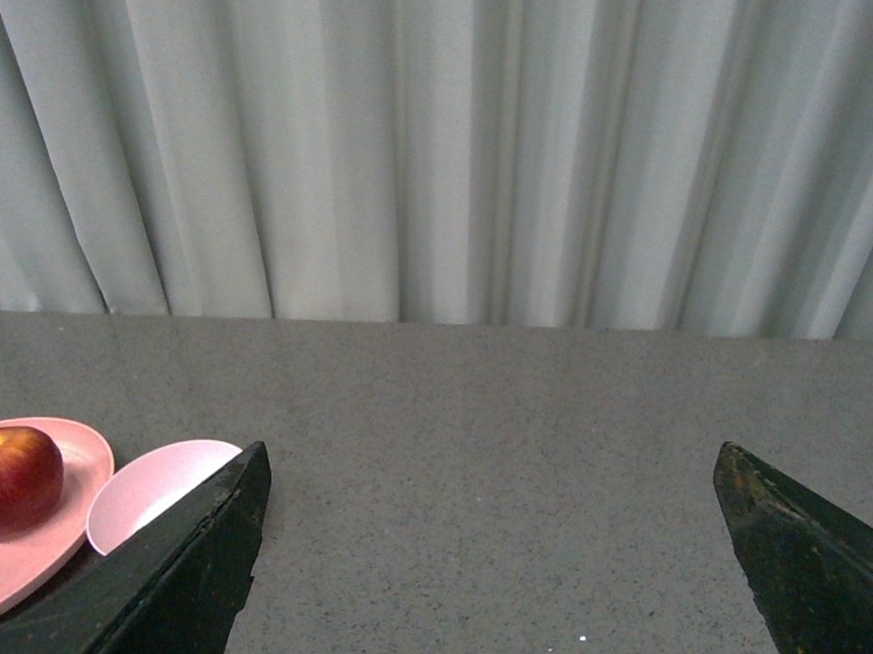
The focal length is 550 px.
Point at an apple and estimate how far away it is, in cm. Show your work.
Position in the image: (32, 462)
Edge pixels: (32, 428), (32, 525)
Apparent span = 525 − 428 = 97 px
True span ≈ 7.6 cm
Distance = focal length × true span / apparent span = 550 × 7.6 / 97 = 43.1 cm
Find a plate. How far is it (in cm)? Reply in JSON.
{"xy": [153, 483], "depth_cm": 44.5}
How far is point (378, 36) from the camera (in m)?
0.57
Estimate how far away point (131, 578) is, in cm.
6.6
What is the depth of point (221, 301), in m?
0.73
